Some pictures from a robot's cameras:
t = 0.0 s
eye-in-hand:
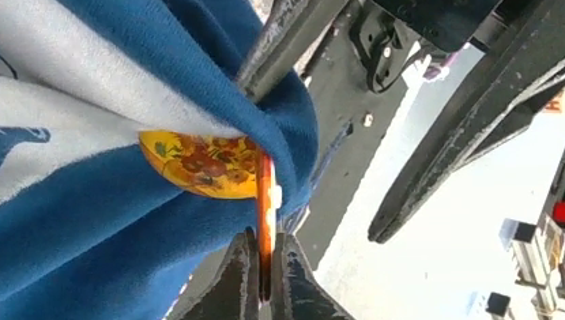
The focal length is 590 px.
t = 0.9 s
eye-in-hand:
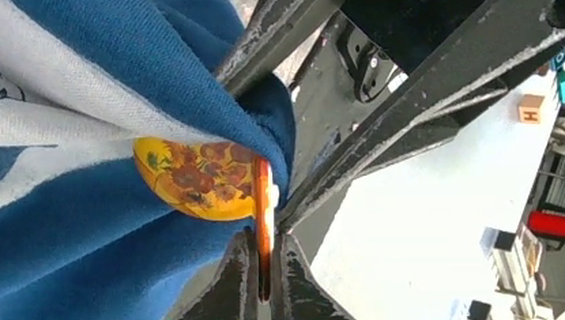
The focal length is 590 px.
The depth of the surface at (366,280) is 21.4 in.
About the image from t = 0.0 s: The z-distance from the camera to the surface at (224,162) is 6.0 in.
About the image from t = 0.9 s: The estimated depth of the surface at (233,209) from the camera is 5.7 in.
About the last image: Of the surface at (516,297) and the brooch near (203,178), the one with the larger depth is the surface at (516,297).
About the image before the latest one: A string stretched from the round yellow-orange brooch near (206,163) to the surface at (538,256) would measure 33.9 in.
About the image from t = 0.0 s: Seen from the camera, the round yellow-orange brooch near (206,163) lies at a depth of 6.1 in.
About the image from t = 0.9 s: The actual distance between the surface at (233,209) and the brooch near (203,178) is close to 0.4 in.
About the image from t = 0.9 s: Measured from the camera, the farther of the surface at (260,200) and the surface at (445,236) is the surface at (445,236).
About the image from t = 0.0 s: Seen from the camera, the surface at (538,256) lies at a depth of 35.4 in.
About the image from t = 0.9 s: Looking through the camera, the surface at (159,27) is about 5.2 in away.
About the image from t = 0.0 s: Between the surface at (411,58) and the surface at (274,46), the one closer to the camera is the surface at (274,46).
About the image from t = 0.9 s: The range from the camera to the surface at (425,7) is 7.1 in.
